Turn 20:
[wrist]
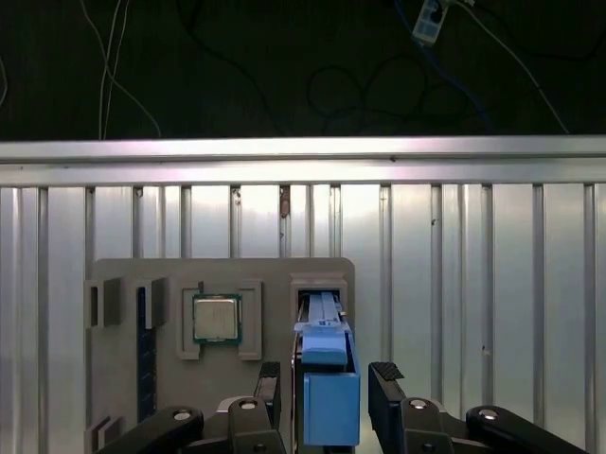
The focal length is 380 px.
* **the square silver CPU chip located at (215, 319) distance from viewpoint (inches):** 11.0
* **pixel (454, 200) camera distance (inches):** 11.7
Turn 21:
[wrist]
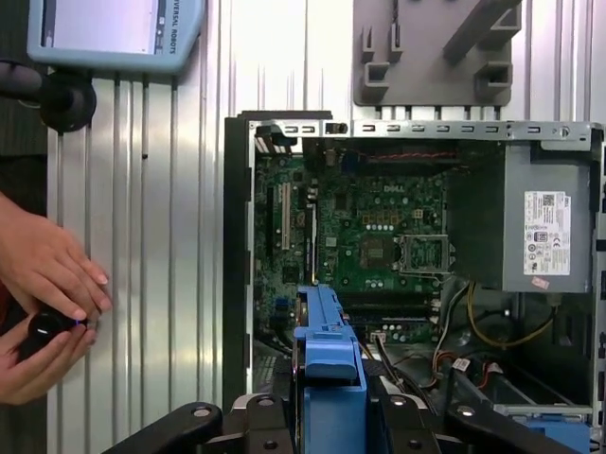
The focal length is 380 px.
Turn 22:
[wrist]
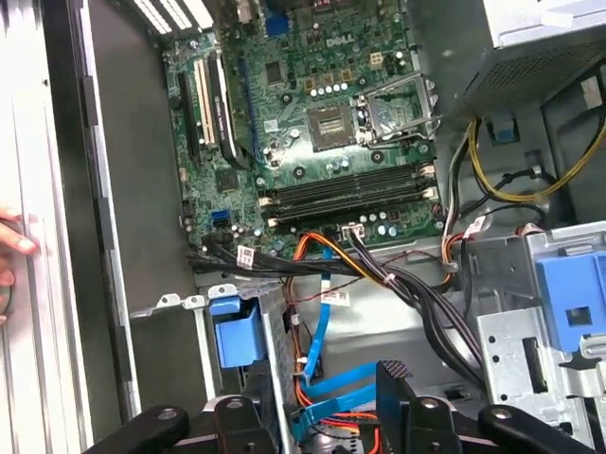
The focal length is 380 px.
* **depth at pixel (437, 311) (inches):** 10.7
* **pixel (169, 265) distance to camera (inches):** 12.8
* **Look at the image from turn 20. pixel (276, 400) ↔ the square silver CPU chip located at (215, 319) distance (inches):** 6.4
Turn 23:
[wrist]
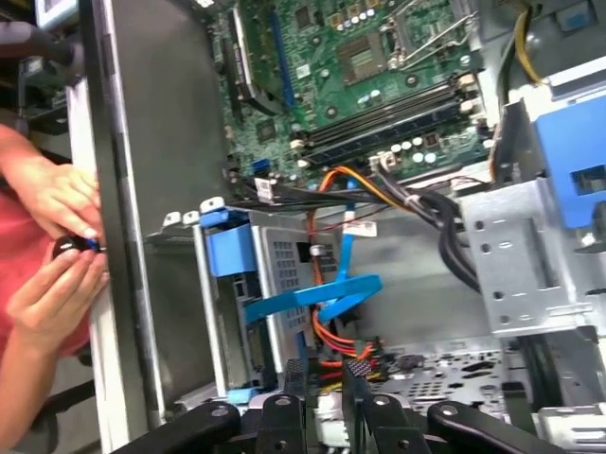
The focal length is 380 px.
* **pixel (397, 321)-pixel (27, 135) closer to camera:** pixel (397, 321)
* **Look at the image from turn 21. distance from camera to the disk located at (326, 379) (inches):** 5.3
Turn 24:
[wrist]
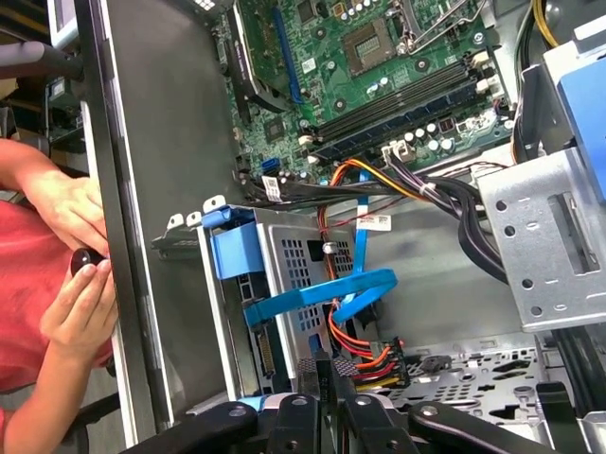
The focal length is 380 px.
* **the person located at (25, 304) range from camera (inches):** 24.8
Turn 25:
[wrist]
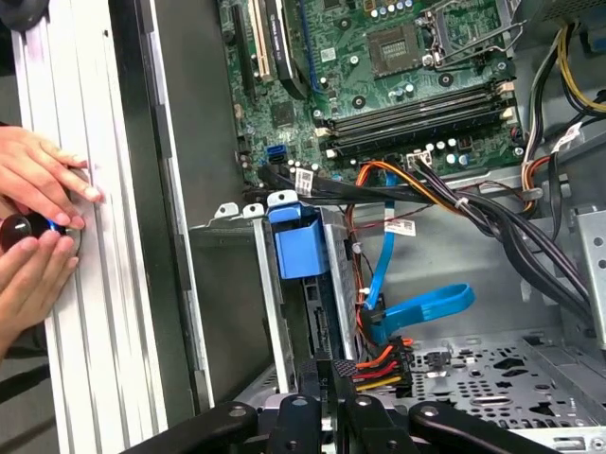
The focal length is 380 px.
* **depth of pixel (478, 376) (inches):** 10.4
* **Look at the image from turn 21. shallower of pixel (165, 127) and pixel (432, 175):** pixel (432, 175)
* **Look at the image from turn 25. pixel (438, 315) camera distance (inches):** 6.7
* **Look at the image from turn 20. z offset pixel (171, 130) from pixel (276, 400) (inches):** 40.6
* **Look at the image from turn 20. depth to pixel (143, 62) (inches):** 45.8
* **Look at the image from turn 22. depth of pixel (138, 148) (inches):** 12.0
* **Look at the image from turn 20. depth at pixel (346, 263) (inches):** 11.5
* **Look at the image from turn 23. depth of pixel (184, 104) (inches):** 13.8
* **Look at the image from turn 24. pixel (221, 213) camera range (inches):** 8.4
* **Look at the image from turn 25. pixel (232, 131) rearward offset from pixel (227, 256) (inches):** 2.0
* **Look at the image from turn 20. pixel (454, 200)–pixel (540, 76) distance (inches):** 43.8
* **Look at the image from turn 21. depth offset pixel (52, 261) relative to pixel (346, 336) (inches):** 12.7
